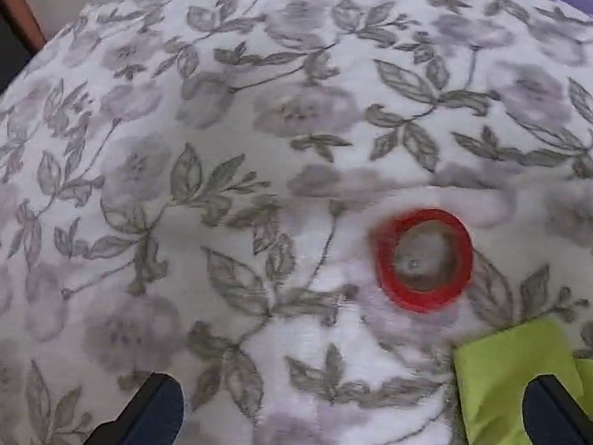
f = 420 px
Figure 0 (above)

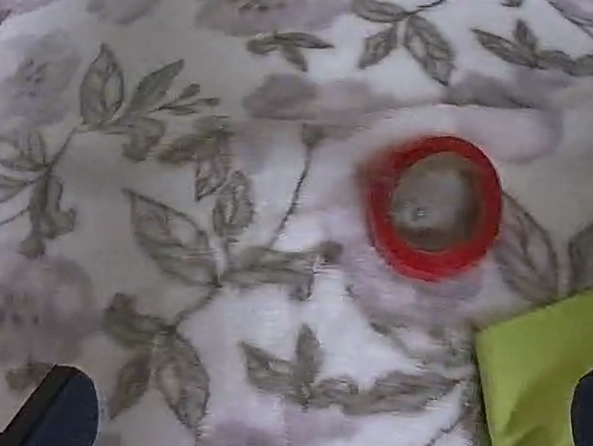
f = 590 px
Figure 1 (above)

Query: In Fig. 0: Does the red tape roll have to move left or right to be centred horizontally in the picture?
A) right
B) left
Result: B
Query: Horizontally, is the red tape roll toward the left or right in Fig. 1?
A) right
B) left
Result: A
